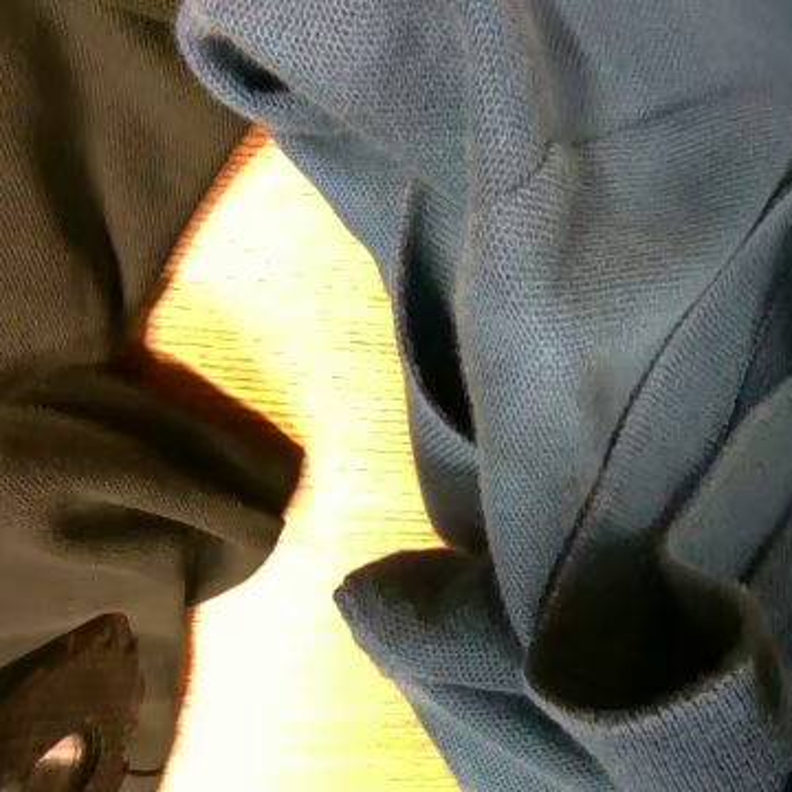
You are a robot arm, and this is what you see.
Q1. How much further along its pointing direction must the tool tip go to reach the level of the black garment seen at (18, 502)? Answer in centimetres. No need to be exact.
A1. 5 centimetres from the fingertips.

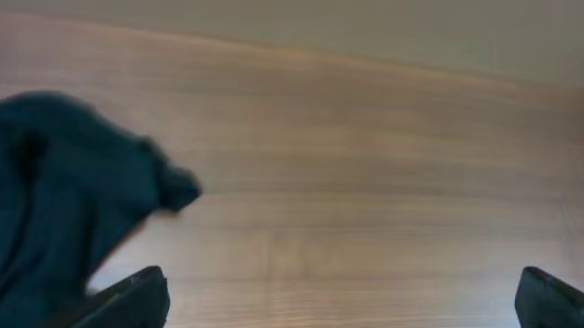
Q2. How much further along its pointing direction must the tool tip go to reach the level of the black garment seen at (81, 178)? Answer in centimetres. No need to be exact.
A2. 21 centimetres from the fingertips.

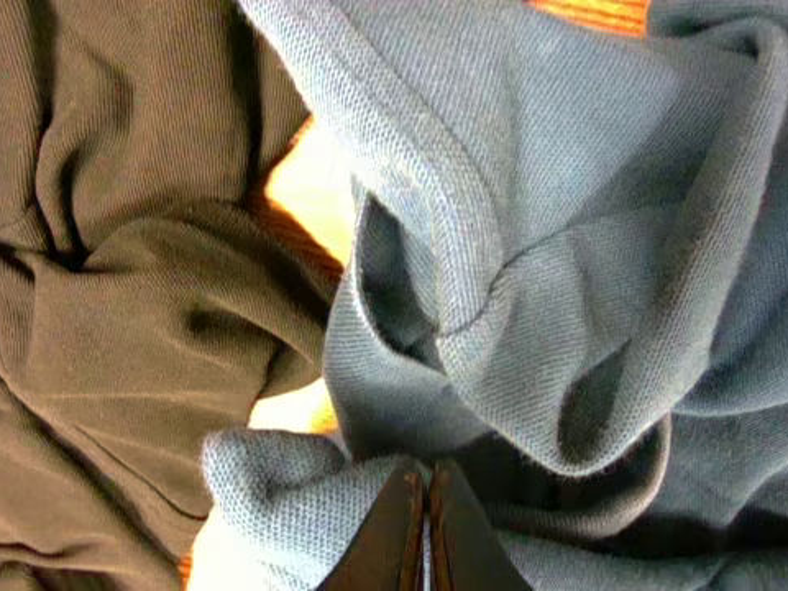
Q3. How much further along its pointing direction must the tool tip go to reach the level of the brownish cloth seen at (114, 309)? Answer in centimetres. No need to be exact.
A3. 5 centimetres from the fingertips.

